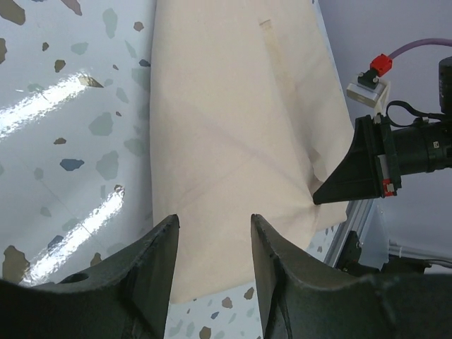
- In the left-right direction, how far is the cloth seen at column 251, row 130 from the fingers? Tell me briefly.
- Around 3.4 centimetres right.
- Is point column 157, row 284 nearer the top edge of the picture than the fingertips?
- No.
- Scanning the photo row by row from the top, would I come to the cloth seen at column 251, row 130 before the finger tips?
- Yes.
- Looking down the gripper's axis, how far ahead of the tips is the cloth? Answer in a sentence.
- That'd be 17.0 centimetres.
